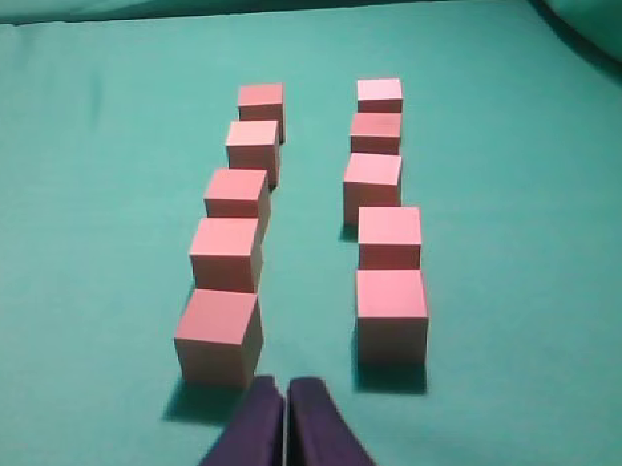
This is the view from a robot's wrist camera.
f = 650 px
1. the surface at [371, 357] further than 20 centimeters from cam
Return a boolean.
True
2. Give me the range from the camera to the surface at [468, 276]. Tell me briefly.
It's 32.4 centimeters away.
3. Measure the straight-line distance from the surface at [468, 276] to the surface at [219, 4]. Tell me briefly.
Close to 47.1 centimeters.
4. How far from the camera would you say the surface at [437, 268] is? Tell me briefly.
The surface at [437, 268] sits about 33.1 centimeters away.
